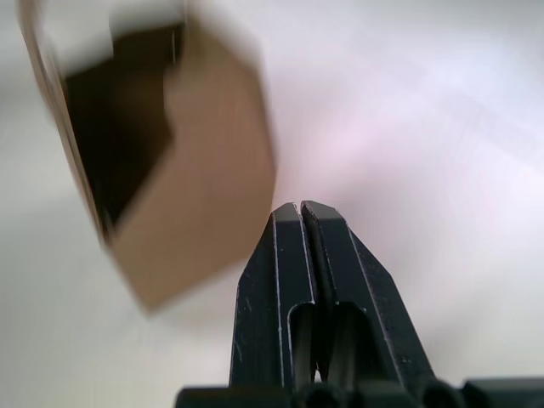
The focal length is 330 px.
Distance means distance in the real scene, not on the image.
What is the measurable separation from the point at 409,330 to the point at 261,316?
2.6 cm

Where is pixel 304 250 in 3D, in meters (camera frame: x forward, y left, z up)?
(0.070, -0.007, -0.010)

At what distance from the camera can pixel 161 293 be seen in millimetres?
135

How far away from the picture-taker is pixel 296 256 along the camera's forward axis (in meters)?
0.069

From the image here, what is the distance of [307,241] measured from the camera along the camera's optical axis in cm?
7.4

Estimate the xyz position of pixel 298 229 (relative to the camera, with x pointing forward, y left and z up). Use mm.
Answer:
(76, -6, -6)

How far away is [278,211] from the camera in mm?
86

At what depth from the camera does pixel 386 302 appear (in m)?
0.062

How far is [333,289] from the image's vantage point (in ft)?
0.203

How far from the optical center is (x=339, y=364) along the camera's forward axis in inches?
2.43

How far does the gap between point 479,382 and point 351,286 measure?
0.025 m

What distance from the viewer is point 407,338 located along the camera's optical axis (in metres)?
0.058

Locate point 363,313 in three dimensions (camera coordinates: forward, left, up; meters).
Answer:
(0.058, -0.016, -0.019)

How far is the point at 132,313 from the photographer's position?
14.1cm
